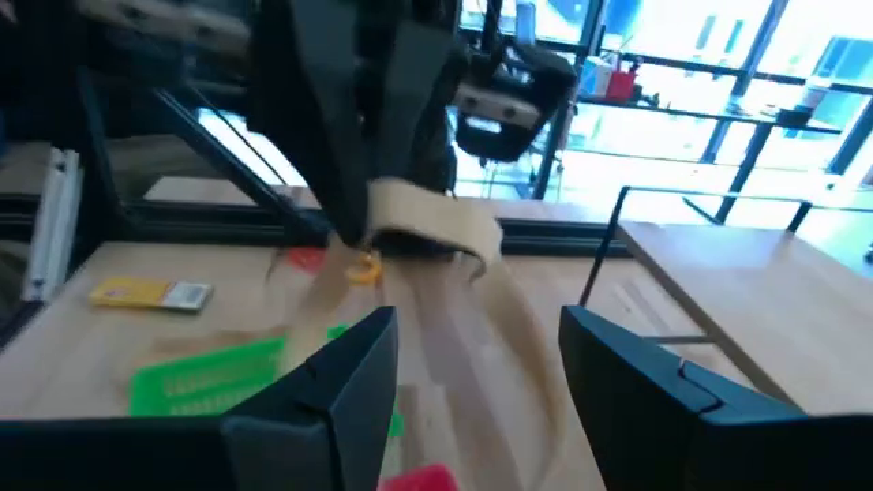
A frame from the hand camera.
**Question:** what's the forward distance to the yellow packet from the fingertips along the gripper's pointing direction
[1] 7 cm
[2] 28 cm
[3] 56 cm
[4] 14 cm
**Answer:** 2

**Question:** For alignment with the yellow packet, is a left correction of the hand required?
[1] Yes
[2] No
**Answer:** 1

